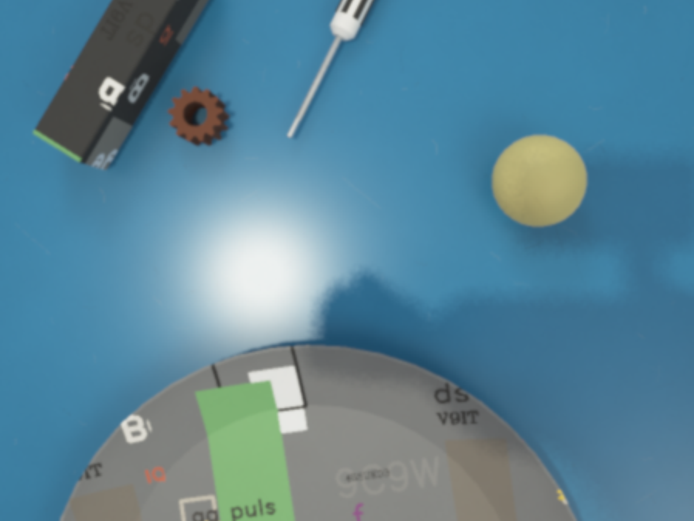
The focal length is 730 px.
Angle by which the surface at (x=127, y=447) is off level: 29°
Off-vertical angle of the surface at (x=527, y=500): 63°
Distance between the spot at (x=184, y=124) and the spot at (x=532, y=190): 16.9 cm
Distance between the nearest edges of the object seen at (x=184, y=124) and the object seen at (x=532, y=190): 13.4 cm
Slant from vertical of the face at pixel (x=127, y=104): 0°
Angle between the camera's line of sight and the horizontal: 87°
